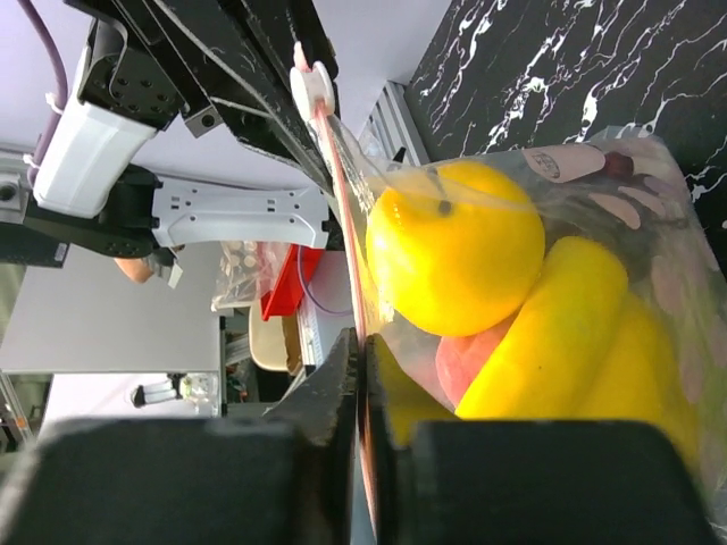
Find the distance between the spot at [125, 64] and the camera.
25.6 cm
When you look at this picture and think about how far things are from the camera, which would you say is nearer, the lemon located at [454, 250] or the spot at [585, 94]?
the lemon located at [454, 250]
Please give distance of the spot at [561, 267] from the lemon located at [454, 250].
5.1 cm
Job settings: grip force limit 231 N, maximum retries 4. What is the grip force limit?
231 N
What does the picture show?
A gripper's dark fingers are at the pink-edged seal of a clear bag holding yellow and pink fruit-like items on a black marbled surface, with robot arm parts and a cluttered workspace behind.
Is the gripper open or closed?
The gripper looks closed, with its dark fingers together around the edge of the bag.
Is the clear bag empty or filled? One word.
Filled
